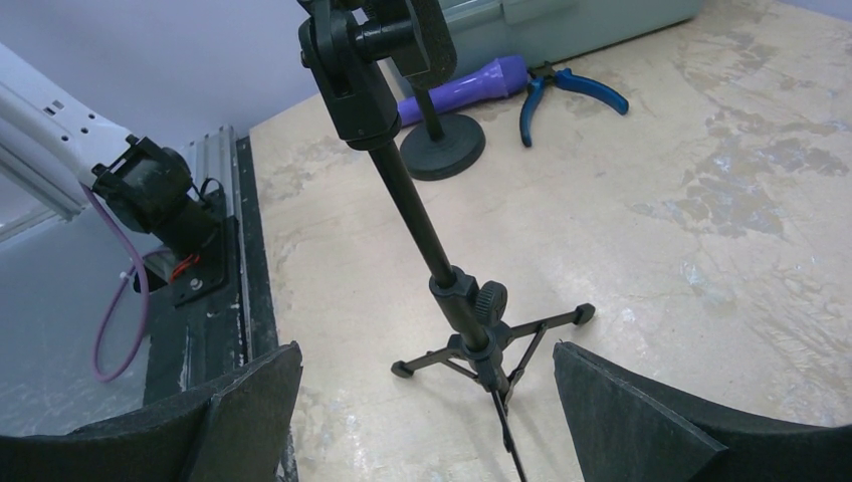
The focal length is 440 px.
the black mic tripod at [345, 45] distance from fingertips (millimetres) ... 98
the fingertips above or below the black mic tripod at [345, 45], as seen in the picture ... below
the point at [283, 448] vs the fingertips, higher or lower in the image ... lower
